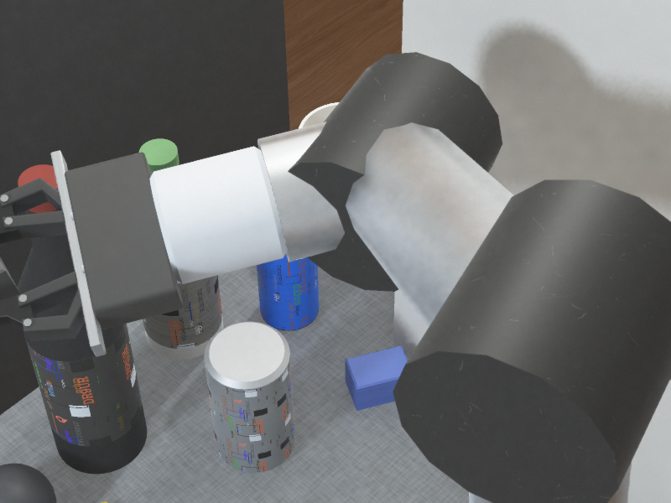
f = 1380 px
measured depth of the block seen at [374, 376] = 45.4 in
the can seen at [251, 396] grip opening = 2.5 in
